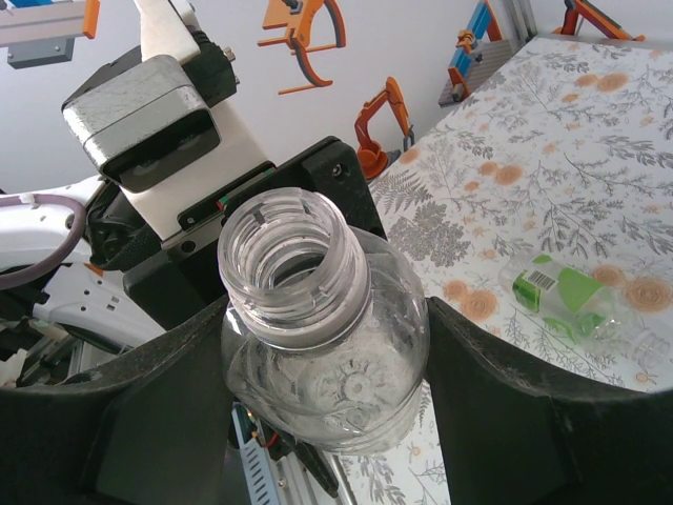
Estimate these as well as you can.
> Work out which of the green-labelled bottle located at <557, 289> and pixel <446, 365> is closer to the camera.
pixel <446, 365>
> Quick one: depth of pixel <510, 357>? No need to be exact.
about 9 cm
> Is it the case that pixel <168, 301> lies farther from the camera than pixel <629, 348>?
no
